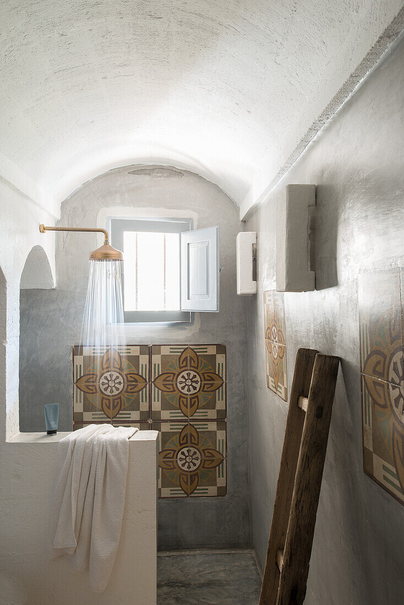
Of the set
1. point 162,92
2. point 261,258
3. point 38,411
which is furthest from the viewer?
point 38,411

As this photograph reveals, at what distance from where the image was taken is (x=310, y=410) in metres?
1.33

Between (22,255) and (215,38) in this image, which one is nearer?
(215,38)

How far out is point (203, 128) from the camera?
92.4 inches

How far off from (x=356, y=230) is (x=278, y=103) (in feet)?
2.56

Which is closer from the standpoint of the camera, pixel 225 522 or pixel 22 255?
pixel 22 255

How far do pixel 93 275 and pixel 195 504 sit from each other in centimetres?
189

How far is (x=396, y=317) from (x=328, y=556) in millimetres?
991

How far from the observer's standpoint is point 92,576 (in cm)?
204

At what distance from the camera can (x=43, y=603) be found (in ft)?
6.92

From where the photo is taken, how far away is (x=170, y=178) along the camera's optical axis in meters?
3.26

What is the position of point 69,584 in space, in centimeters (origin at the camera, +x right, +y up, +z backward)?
(-68, -144, -210)

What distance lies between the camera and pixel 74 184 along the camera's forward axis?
3061 mm

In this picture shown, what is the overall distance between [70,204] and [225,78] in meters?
1.83

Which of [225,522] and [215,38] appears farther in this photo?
[225,522]

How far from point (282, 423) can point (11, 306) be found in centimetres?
153

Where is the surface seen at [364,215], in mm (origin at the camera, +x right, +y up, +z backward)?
(468, 251, -1184)

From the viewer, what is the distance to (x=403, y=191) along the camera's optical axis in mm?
977

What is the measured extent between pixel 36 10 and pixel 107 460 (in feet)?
6.22

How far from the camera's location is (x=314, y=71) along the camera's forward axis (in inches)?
55.2

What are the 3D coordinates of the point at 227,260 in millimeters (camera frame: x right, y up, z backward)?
(198, 333, -3250)

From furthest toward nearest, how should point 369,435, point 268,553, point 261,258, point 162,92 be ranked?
point 261,258
point 162,92
point 268,553
point 369,435

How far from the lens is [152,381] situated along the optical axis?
10.3 ft
